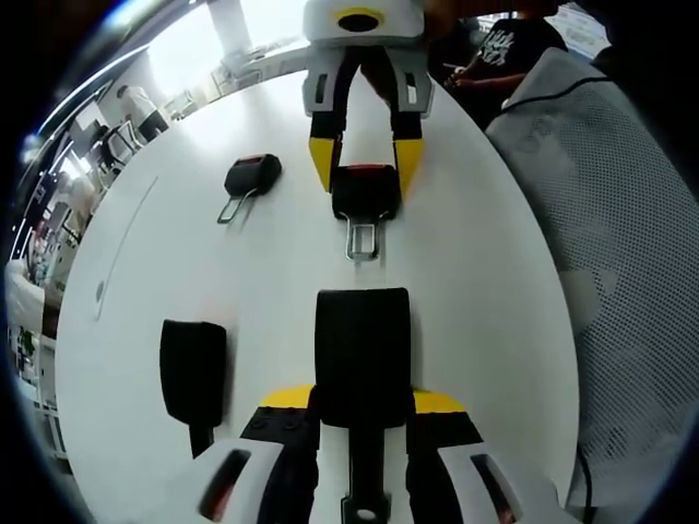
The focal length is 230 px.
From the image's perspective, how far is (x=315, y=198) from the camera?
0.20 meters

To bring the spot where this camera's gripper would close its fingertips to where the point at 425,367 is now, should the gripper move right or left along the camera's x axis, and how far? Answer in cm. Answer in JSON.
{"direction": "right", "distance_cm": 3.8}

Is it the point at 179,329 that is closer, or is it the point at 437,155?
the point at 179,329

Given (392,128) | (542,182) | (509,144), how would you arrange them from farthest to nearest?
(509,144)
(542,182)
(392,128)

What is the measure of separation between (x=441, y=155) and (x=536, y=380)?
9.19 inches

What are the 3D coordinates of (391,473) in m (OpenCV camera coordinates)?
(0.020, 0.123, 0.107)

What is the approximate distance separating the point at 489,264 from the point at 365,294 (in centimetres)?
10.9

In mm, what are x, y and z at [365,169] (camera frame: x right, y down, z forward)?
(4, -87, 170)

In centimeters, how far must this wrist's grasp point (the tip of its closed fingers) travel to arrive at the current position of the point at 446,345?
6.0

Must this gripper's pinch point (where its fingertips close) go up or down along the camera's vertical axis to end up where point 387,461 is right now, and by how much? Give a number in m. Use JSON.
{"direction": "down", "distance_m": 0.056}

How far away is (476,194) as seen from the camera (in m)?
0.19

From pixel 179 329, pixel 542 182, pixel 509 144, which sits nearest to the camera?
pixel 179 329

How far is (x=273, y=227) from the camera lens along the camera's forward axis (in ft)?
0.63

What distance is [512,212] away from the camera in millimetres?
179

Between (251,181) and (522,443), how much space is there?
31.8 cm

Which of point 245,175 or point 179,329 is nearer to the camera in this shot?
point 179,329

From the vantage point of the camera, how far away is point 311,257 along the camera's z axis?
6.88 inches

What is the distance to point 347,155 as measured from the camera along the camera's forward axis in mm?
224

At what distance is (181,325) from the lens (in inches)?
5.03

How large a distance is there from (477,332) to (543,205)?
15.9 cm

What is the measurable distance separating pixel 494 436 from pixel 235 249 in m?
0.25

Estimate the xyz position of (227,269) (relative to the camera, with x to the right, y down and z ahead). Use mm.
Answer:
(-115, -8, 178)

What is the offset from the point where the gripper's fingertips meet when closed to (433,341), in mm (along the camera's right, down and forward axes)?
(44, -18, 26)

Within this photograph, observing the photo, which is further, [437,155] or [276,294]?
[437,155]

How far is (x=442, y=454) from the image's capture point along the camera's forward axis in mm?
52

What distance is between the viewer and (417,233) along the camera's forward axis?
0.577 ft

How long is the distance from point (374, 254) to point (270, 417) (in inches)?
5.01
